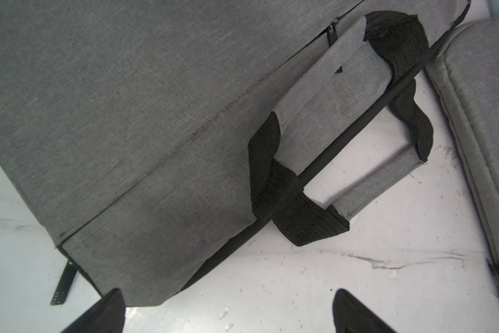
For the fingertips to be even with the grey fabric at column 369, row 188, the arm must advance 9.9cm.
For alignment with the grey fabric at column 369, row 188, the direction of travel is right.
